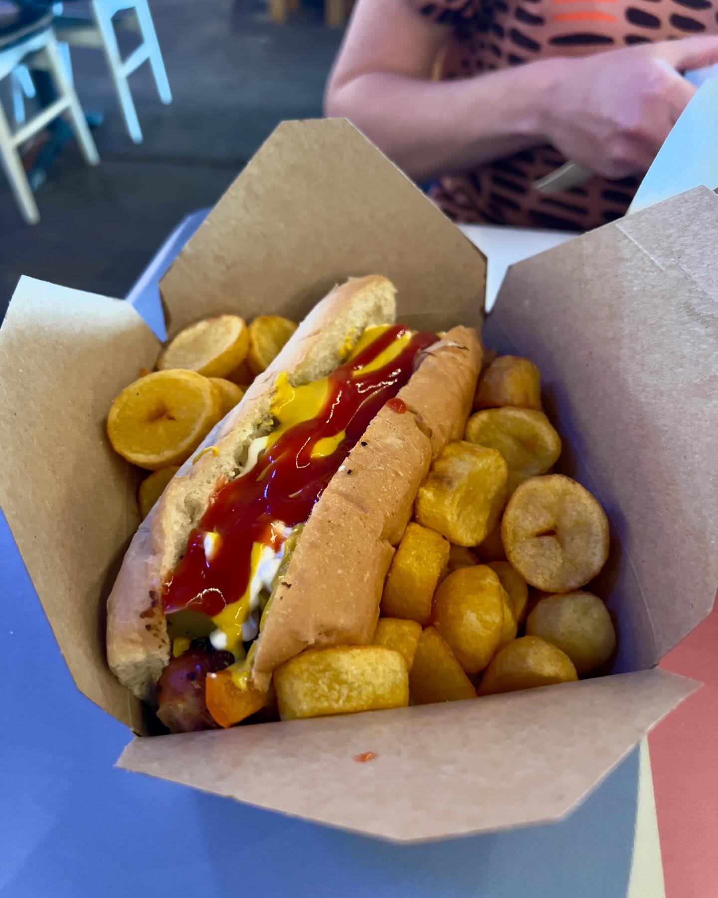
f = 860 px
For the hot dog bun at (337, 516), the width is 7.2cm.
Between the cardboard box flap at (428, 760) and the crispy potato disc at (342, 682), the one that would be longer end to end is the cardboard box flap.
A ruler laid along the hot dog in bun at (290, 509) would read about 14.8cm.
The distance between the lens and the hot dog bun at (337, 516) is 27.7cm.
